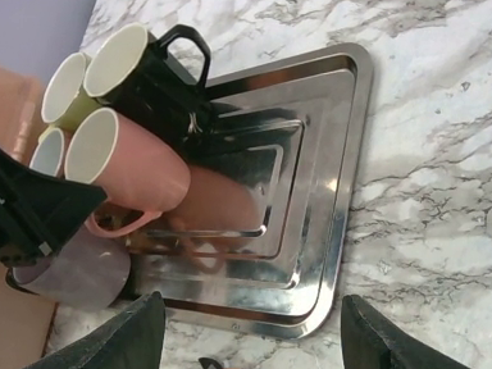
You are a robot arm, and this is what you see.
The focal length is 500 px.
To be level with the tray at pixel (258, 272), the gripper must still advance 7.0 inches.
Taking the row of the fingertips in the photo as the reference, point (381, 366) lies below it.
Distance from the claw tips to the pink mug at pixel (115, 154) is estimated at 13.2 inches.
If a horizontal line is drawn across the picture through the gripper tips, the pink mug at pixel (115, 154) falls above it.
